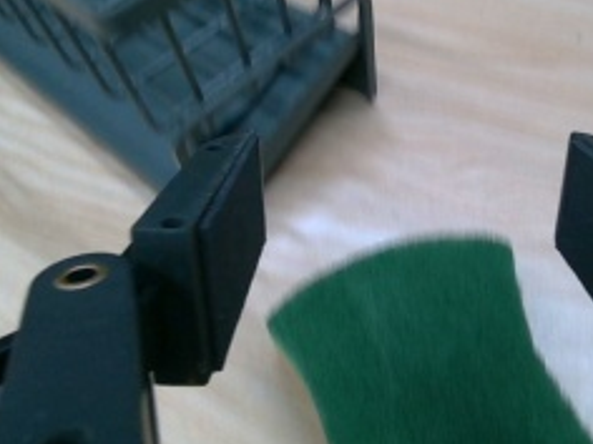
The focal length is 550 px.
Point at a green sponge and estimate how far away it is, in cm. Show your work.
Pixel: (428, 347)
Edges: (323, 424), (529, 333)
Size in the image = √((529 − 323)² + (424 − 333)²) = 225 px
Real size ≈ 6.0 cm
Distance from the camera = focal length × real size / size in the image = 550 × 6.0 / 225 = 14.7 cm
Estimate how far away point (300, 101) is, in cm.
20.5
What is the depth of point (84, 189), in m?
0.227
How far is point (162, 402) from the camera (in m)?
0.171
